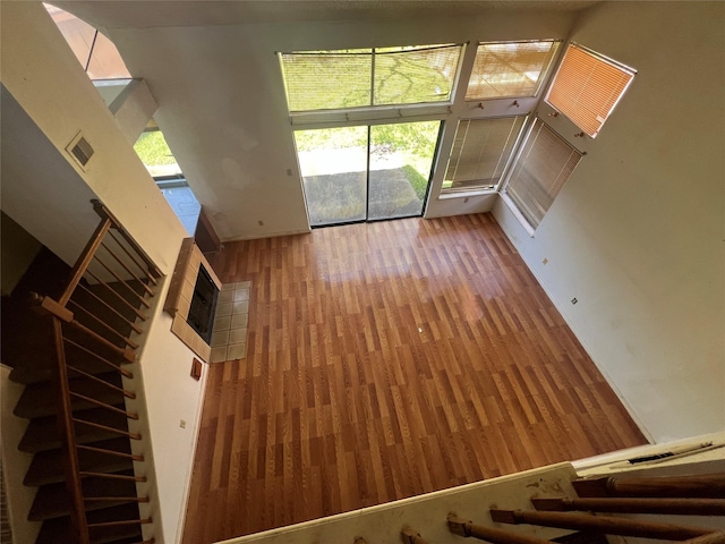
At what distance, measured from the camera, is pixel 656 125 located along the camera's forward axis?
2.72 meters

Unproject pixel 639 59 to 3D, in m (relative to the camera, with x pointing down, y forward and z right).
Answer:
(-1.96, 2.79, 2.56)

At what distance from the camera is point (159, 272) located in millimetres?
2756

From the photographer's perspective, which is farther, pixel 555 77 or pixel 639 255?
pixel 555 77

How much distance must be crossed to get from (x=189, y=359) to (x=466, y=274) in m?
3.75

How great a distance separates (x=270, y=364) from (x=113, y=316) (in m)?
1.62

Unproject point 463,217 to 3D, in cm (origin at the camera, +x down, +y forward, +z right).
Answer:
(-99, 544, 183)

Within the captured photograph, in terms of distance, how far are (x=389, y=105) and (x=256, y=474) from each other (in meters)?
4.45

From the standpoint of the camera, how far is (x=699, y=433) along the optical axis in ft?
8.49

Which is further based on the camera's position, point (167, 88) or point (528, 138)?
point (528, 138)

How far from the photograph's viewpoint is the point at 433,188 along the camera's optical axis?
4.94 meters

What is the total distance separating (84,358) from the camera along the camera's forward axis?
2.36 metres

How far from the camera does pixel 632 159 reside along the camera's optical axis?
2.96 metres

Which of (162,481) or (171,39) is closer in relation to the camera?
(162,481)

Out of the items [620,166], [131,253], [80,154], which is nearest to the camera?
[80,154]

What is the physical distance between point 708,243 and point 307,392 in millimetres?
3881

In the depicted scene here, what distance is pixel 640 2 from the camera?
2695mm

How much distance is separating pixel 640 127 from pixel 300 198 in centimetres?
403

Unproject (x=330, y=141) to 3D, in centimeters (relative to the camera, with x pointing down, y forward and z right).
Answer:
(-185, 426, -46)

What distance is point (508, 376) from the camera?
352cm

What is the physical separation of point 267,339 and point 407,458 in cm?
210

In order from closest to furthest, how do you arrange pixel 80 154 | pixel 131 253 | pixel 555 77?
pixel 80 154 → pixel 131 253 → pixel 555 77

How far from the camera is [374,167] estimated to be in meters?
4.75
